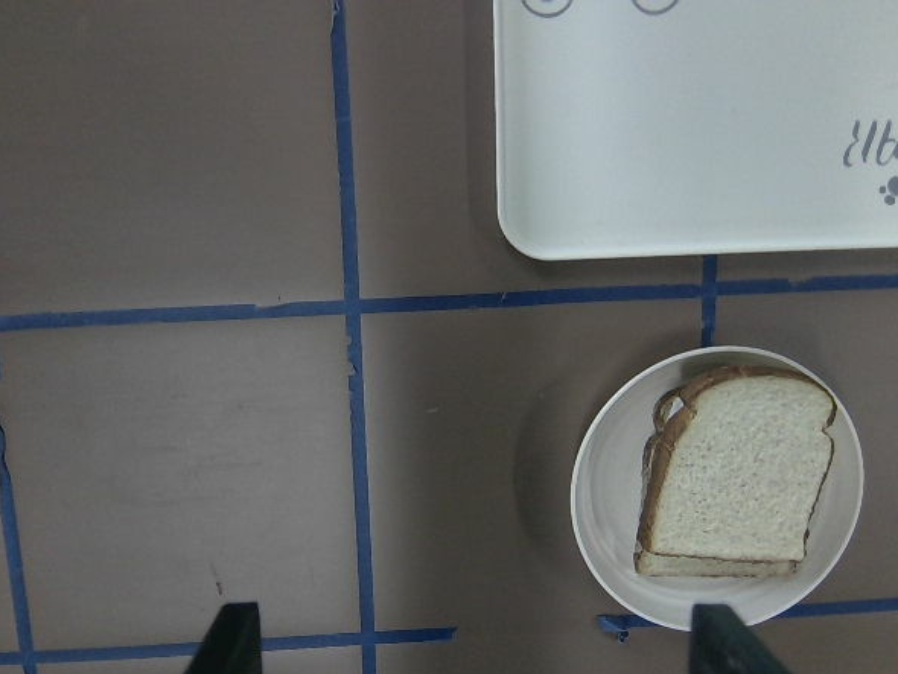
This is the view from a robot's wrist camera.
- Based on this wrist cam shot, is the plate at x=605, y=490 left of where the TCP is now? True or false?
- false
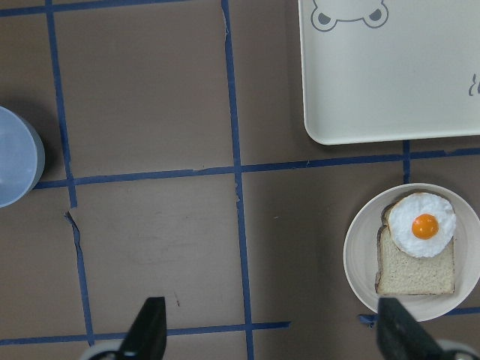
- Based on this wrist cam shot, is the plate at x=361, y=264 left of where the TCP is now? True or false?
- false
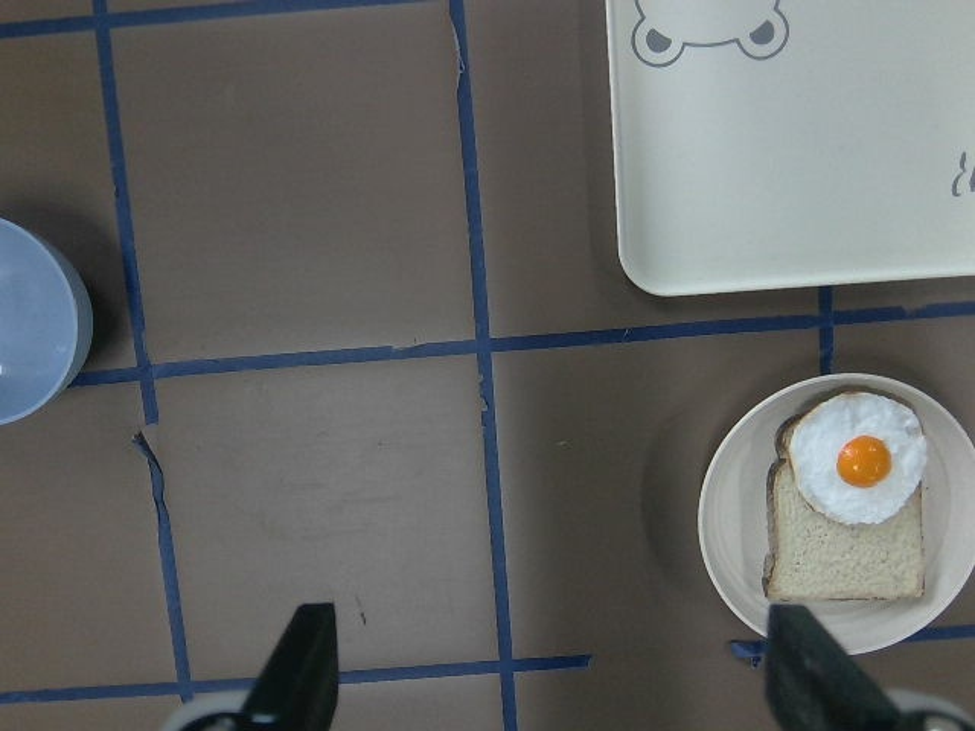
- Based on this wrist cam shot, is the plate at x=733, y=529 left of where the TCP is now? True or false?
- false
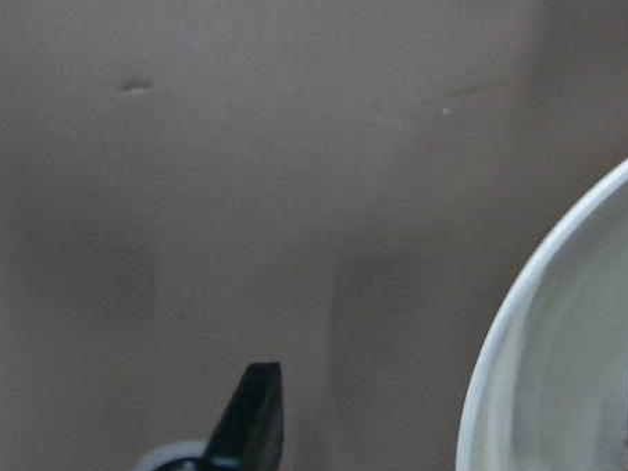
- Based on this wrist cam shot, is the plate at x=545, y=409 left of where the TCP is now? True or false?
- false
